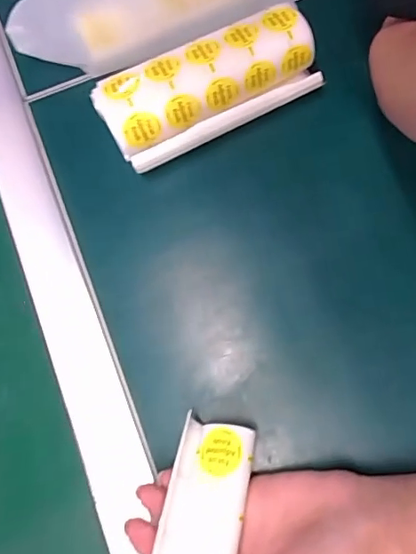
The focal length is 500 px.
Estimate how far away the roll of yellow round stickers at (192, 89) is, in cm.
38.3
